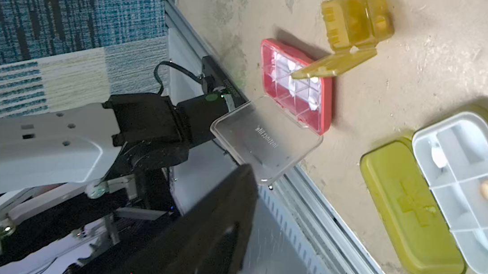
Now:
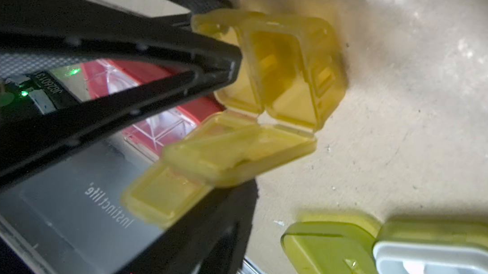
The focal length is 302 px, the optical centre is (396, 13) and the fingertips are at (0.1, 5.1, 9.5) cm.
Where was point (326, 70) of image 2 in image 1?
[381, 16]
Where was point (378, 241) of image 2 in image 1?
[414, 133]
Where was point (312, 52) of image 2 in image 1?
[374, 4]
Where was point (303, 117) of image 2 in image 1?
[370, 41]
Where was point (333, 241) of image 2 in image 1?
[389, 148]
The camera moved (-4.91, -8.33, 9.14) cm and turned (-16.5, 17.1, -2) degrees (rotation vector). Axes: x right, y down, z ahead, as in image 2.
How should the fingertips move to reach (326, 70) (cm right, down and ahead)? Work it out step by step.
Match in image 1: (381, 16)
Lens distortion: small
With the camera's turn undone = (381, 16) rotated by (16.5, -17.1, 2) degrees = (285, -79)
Parallax in y = -79 − 70 = -149 px
Pixels from centre = -79 − 13 = -92 px
Depth = (focal length × move down − pixels from centre × move ahead) / parallax = (302 × (-8.33) − (-92) × 9.14) / (-149) = (-2515.66 − (-840.88)) / (-149) = -1674.78 / (-149) = 11.2 cm
Right of the camera = (x − centre x) × depth / focal length = (326 − 396) × 11.2 / 302 = -2.6 cm
Down from the camera = (y − centre y) × depth / focal length = (70 − 13) × 11.2 / 302 = 2.1 cm
Offset = (right, down, depth) − fingertips = (-2.6, 2.1, 11.2) − (0.1, 5.1, 9.5) = (-2.7, -3.0, 1.7) cm
Is that point where the fingertips would close? no
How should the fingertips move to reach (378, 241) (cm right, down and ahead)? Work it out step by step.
Match in image 1: (414, 133)
Lens distortion: small
With the camera's turn undone = (414, 133) rotated by (16.5, -17.1, 2) degrees = (321, 41)
Parallax in y = 41 − 241 = -200 px
Pixels from centre = 41 − 13 = 28 px
Depth = (focal length × move down − pixels from centre × move ahead) / parallax = (302 × (-8.33) − 28 × 9.14) / (-200) = (-2515.66 − 255.92) / (-200) = -2771.58 / (-200) = 13.9 cm
Right of the camera ≈ -0.9 cm
Down from the camera ≈ 9.8 cm
Offset = (right, down, depth) − fingertips = (-0.9, 9.8, 13.9) − (0.1, 5.1, 9.5) = (-1.0, 4.7, 4.4) cm
Is that point where the fingertips would close? no
